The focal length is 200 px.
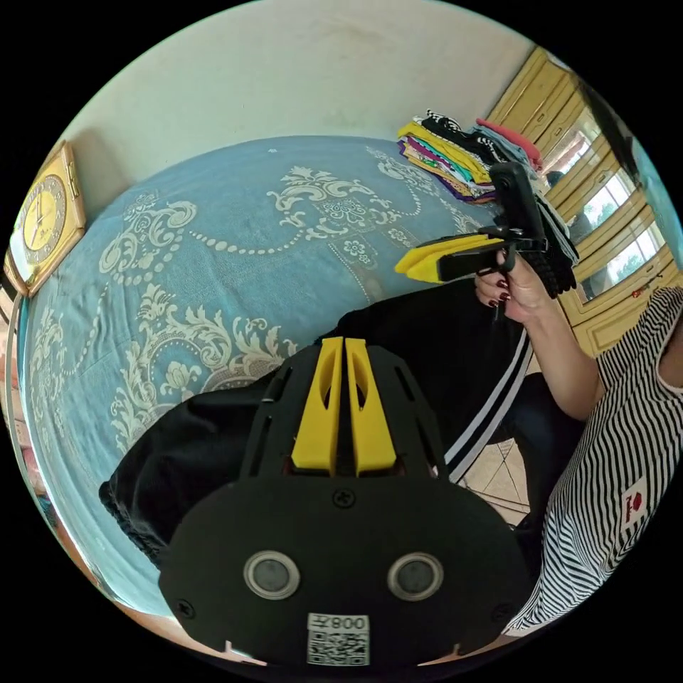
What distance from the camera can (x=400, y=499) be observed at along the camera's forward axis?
4.6 cm

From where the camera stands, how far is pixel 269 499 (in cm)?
4.5

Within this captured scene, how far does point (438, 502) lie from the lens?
4.4cm

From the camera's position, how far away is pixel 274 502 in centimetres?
4.5

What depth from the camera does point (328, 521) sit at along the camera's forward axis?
4.2 cm

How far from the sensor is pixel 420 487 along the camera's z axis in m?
0.048

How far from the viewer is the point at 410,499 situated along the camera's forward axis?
0.046 m

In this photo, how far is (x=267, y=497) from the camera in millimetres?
46

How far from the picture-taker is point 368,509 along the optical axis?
0.044 m

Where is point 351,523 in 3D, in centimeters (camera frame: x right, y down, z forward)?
(0.2, 4.7, 4.1)
